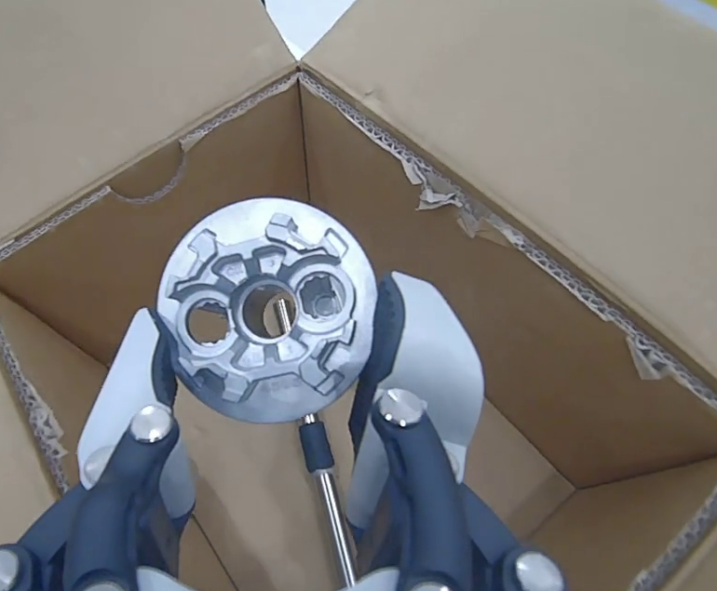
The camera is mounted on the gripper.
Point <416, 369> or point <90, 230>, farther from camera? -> The more distant is point <90, 230>.
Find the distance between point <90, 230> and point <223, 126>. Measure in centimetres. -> Close to 10.2 centimetres.
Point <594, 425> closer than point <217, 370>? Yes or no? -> No.
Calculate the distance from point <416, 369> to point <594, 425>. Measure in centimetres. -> Around 20.6 centimetres.
